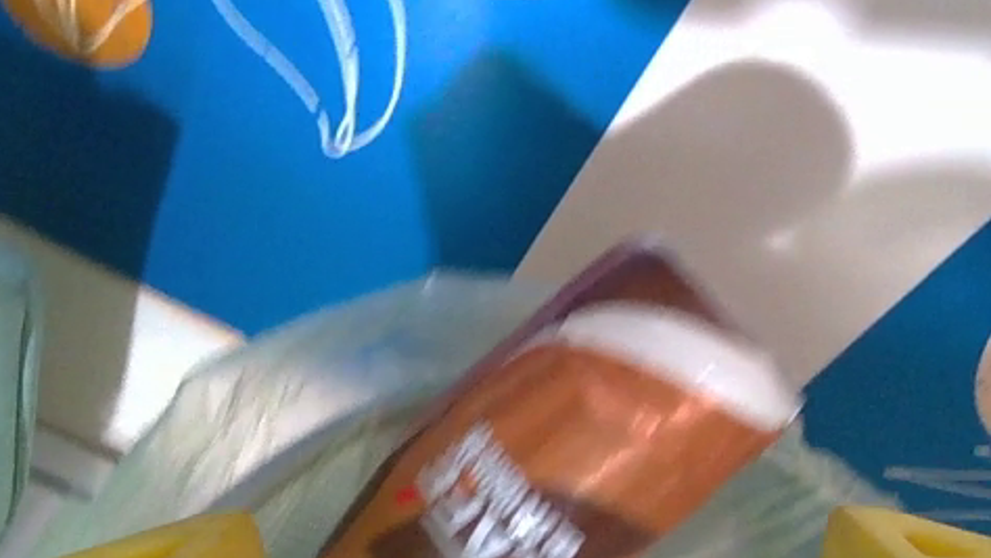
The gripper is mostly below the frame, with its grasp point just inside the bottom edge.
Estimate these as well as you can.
Query: How far ahead along the tool axis is the brownish bottle seen at (559, 475) from the TCP?
Result: Roughly 0.058 m.
Query: Is my end effector aligned on the brownish bottle seen at (559, 475) inside 0.02 m? Yes or no?
Result: No.
